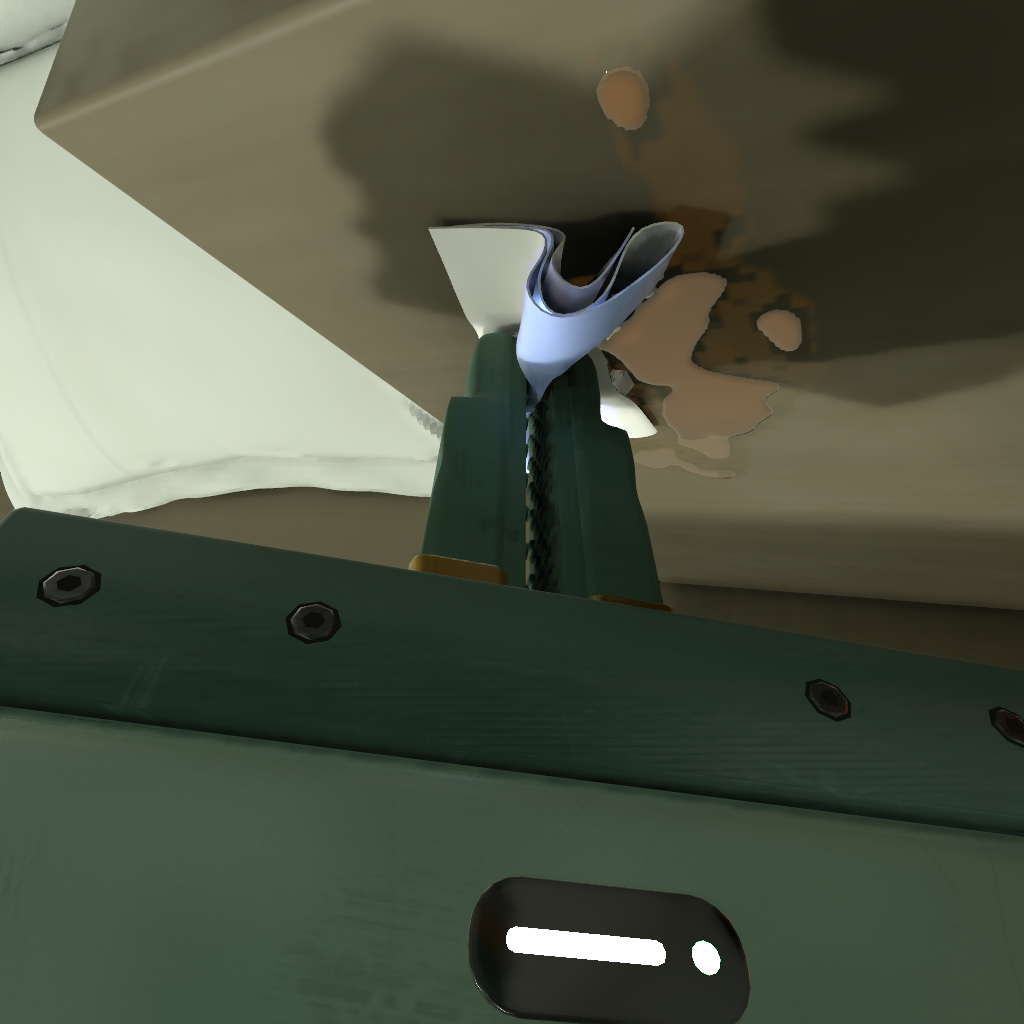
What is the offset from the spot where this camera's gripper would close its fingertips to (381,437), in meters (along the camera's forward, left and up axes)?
(0.388, 0.109, 0.031)

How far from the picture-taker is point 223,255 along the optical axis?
132 millimetres

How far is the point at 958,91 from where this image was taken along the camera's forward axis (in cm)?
7.5

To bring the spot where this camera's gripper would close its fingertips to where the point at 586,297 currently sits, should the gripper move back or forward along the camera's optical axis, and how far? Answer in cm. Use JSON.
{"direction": "back", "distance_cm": 4.8}

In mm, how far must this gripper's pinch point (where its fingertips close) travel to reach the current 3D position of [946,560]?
233

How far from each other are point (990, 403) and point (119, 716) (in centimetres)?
16.8

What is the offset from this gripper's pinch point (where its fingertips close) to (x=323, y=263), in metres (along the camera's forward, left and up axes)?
(-0.021, 0.040, 0.019)

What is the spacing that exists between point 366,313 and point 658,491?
0.138m

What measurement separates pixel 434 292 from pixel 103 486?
73.4cm

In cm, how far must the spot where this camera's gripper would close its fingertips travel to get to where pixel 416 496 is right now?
43.3

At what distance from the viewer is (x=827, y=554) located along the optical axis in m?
0.307

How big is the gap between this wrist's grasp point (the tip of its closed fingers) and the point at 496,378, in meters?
0.025

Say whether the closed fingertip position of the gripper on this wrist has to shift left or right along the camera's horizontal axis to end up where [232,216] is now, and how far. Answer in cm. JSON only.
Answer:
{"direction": "left", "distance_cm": 5.3}

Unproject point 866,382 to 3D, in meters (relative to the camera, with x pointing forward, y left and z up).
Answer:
(0.144, -0.077, 0.028)

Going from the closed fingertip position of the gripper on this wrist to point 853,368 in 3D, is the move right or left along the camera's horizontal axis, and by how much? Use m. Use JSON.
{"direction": "right", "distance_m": 0.068}

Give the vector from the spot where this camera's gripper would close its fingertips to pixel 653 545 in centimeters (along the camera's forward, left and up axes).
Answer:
(19.4, -7.0, -4.7)

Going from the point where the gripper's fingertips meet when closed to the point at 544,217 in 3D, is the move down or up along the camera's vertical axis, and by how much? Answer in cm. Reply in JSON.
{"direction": "up", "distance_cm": 1.7}

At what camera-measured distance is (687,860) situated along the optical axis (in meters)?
0.050

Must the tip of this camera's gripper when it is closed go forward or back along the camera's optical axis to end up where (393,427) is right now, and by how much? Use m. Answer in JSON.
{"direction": "forward", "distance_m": 0.378}

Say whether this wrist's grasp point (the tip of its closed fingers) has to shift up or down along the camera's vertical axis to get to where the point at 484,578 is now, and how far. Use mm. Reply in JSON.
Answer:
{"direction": "down", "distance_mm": 38}
